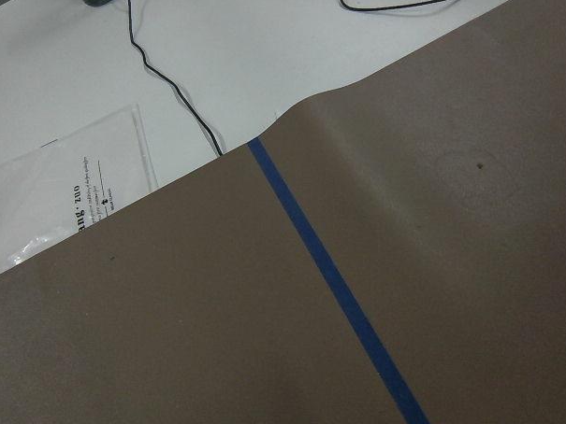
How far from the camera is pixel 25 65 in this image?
672 mm

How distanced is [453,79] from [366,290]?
0.178 m

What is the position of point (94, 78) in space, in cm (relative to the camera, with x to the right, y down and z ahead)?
(-26.7, -18.9, 61.3)

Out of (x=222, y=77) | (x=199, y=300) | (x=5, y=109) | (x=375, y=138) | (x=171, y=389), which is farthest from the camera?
(x=5, y=109)

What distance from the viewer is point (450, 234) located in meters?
0.268

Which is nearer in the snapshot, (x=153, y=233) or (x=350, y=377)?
(x=350, y=377)

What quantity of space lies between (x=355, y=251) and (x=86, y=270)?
0.199 m

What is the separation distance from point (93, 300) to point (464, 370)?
0.245 metres

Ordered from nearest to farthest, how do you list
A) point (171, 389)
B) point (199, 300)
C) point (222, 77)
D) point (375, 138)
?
point (171, 389), point (199, 300), point (375, 138), point (222, 77)

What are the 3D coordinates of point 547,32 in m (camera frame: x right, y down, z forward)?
(0.200, -0.136, 0.327)

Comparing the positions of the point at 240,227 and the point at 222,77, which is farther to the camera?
the point at 222,77

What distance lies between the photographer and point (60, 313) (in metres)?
0.310

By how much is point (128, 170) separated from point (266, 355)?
0.327m

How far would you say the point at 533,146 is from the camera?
28.5 centimetres

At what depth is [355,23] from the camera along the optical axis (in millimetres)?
540

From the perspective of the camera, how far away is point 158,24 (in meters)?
0.641

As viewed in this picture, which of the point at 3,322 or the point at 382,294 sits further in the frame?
the point at 3,322

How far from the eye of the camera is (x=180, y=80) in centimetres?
56.7

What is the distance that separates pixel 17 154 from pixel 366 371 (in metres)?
0.540

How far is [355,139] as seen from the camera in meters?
0.320

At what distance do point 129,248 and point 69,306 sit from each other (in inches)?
2.26

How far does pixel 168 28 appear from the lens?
630 millimetres

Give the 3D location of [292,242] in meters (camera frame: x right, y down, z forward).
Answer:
(0.006, 0.020, 0.292)
